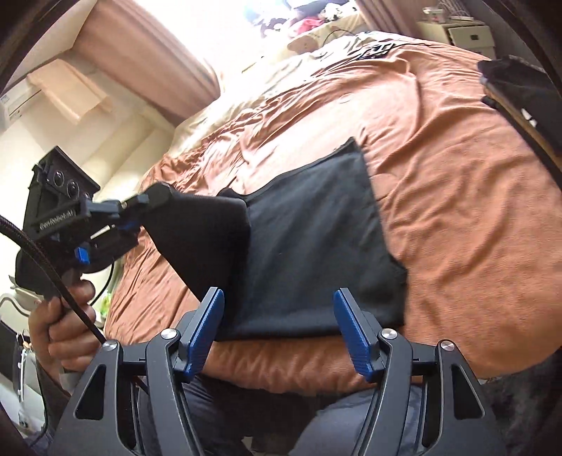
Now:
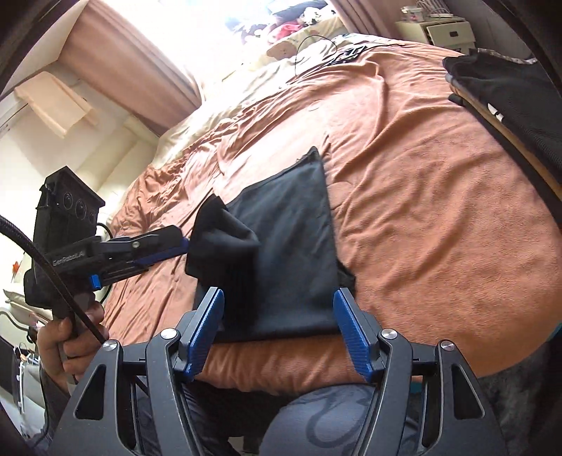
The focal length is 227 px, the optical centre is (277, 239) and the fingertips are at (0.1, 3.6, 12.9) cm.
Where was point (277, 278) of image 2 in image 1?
[318, 271]
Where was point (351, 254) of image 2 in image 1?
[401, 247]
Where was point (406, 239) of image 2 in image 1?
[455, 233]
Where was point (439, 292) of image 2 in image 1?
[487, 286]
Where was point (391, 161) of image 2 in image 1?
[434, 156]
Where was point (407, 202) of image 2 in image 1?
[453, 197]
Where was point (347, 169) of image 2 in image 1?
[390, 162]
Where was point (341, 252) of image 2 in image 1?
[390, 245]
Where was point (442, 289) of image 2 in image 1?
[490, 283]
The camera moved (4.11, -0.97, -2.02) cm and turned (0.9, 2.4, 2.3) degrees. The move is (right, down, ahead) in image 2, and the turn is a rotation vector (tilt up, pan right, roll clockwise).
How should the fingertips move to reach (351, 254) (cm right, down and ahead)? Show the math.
In image 1: (401, 247)
Lens distortion: too large to triangulate
Depth ~ 23.7 cm
Right of the camera ~ 8.0 cm
Down from the camera ~ 1.7 cm
Offset = (right, down, depth) - fingertips = (8.0, 1.7, 23.7) - (0.1, 3.6, 12.9) = (7.9, -1.9, 10.8) cm
Between the fingers? no
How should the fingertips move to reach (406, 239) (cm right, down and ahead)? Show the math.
In image 1: (455, 233)
Lens distortion: too large to triangulate
Depth ~ 20.3 cm
Right of the camera ~ 13.1 cm
Down from the camera ~ -0.1 cm
Offset = (right, down, depth) - fingertips = (13.1, -0.1, 20.3) - (0.1, 3.6, 12.9) = (13.0, -3.7, 7.4) cm
Between the fingers? no
